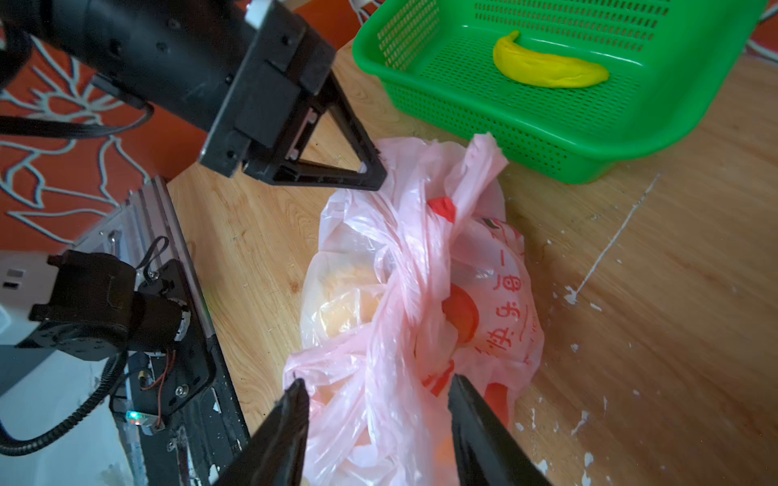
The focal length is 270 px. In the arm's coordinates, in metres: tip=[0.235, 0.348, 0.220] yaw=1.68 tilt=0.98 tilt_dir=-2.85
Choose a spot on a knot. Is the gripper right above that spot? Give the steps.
Knot: at (417, 256)
Spot straight below the gripper: (403, 390)
Error right in the image: about 0.012 m
Error up in the image: about 0.065 m
Image right, in the arm's axes = (cos(yaw), sin(yaw)) = (cos(1.68), sin(1.68)) = (-0.109, 0.994)
Image up, in the arm's axes = (-sin(yaw), cos(yaw)) = (-0.994, -0.109)
Move = error right * image right + error up * image up = 0.012 * (-0.109, 0.994) + 0.065 * (-0.994, -0.109) = (-0.066, 0.005) m
Target = tip + move = (0.235, 0.348) + (-0.066, 0.005) = (0.169, 0.353) m
Length of the move = sqrt((-0.066)^2 + 0.005^2) = 0.066 m
Lined up (within 0.02 m)? 0.066 >= 0.02, so no
